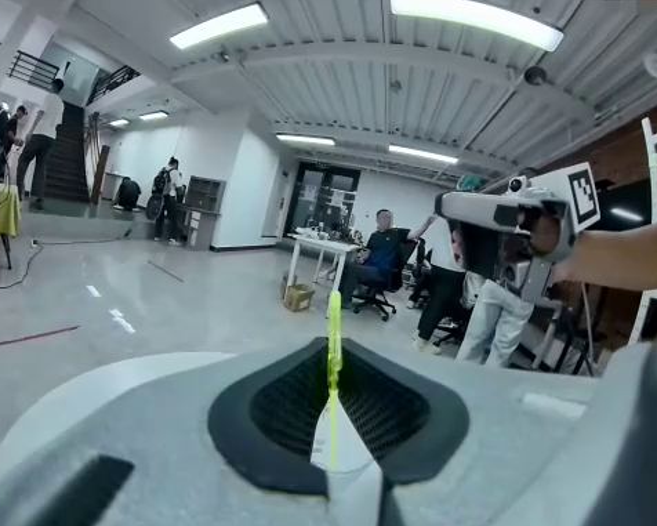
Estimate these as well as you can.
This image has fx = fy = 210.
Input: Where along the depth axis is point (329, 82), counting from the camera in m?
Output: 2.25m
Input: How far does the camera sit from point (487, 119) in m?
Output: 1.96m
Input: Which has the larger depth value, point (402, 138) or point (416, 94)?
Output: Point (402, 138)
